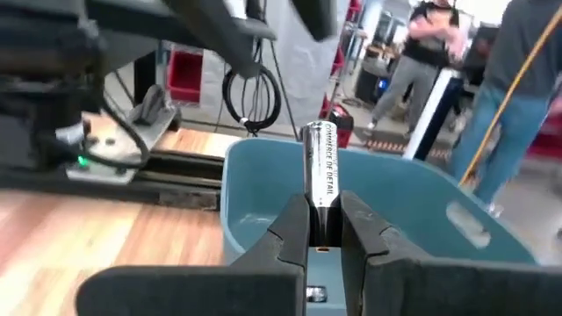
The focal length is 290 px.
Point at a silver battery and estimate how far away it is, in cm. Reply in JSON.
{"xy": [320, 179], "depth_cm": 10.7}
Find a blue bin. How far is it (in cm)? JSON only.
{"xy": [413, 206], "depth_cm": 28.3}
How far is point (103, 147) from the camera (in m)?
0.28
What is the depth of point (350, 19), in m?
1.84
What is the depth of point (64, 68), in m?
0.21
